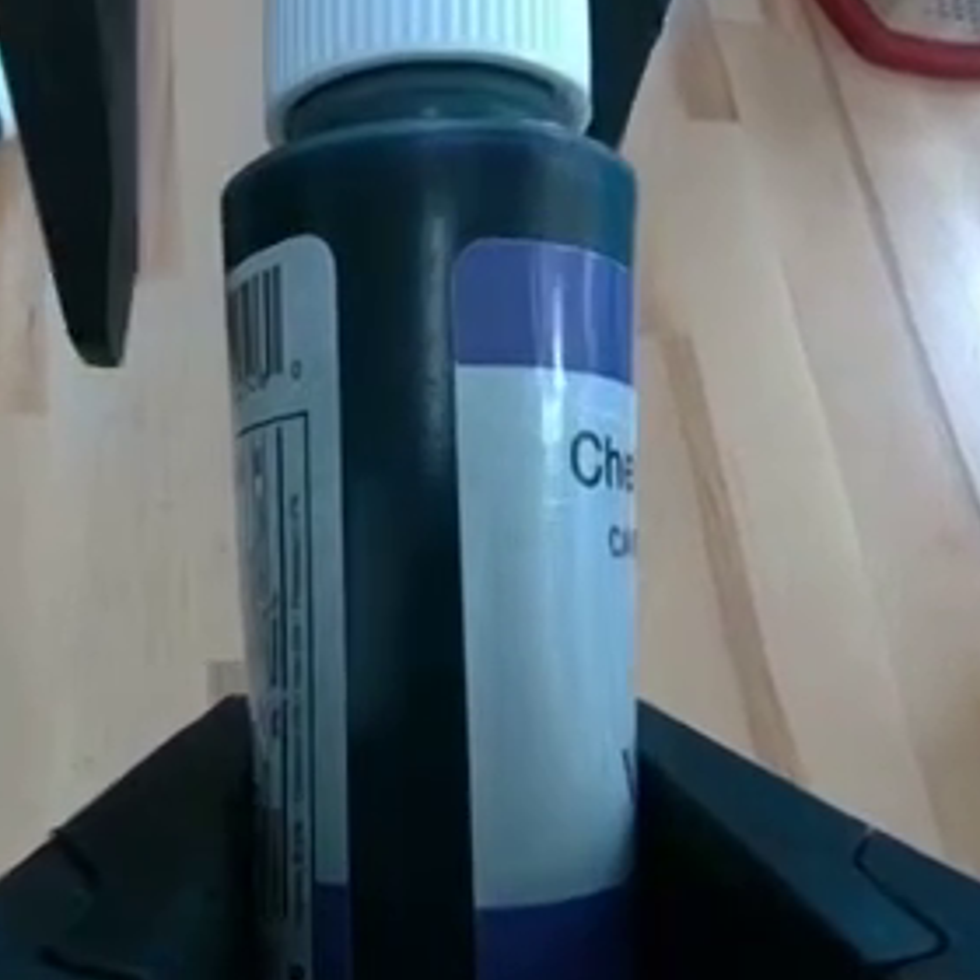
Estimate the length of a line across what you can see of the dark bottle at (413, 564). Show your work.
True span ≈ 2.9 cm
Edges: (244, 567), (633, 561)
Span in the image = √((633 - 244)² + (567 - 561)²) = 389 px
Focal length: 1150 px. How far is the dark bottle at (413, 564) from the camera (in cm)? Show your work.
Depth = focal length · true span / span in the image = 1150 · 2.9 / 389 = 8.6 cm
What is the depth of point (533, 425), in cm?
7.9
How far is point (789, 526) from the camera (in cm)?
37.8
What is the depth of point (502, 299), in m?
0.080
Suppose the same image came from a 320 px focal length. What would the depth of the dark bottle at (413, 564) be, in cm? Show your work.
Depth = focal length · true span / span in the image = 320 · 2.9 / 389 = 2.4 cm
